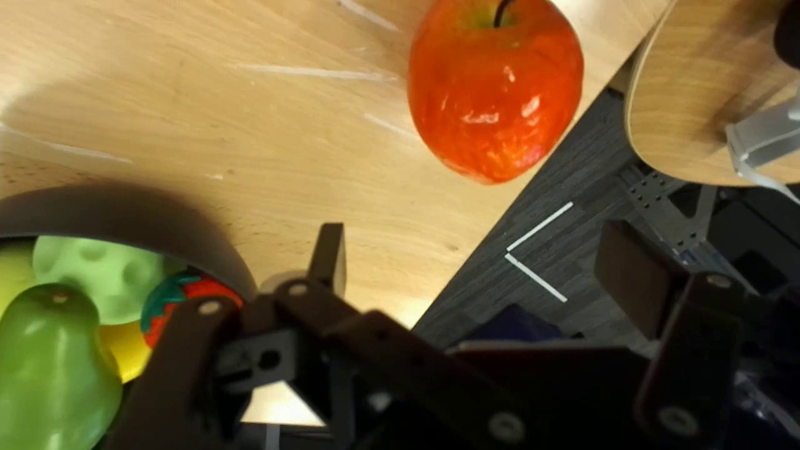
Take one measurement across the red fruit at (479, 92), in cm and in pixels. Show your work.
Actual size ~ 6.7 cm
Endpoints: (407, 92), (581, 92)
Size in the image = 581 - 407 = 174 px
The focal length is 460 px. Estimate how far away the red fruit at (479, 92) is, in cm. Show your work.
Depth = focal length * actual size / size in the image = 460 * 6.7 / 174 = 17.7 cm
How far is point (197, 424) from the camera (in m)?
0.076
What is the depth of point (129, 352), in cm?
24.5
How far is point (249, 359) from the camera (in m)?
0.103
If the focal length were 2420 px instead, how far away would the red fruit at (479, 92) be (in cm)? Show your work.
Depth = focal length * actual size / size in the image = 2420 * 6.7 / 174 = 93.2 cm
